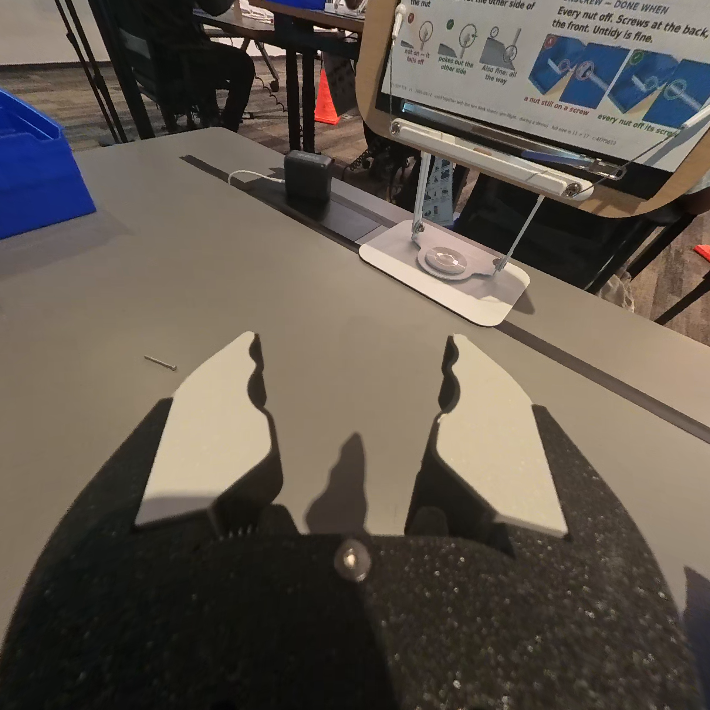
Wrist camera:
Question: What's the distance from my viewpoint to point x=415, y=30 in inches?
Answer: Roughly 11.3 inches

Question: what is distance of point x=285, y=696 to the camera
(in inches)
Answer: Roughly 1.4 inches

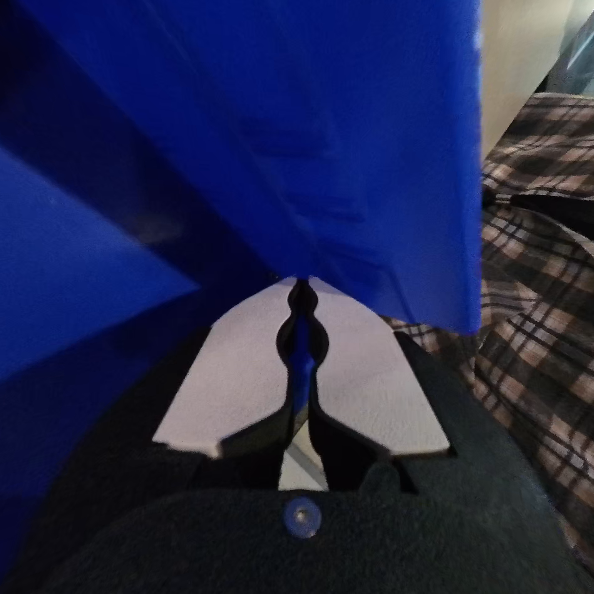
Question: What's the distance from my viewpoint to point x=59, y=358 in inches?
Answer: Roughly 4.3 inches

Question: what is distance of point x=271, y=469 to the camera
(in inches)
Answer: Roughly 5.2 inches

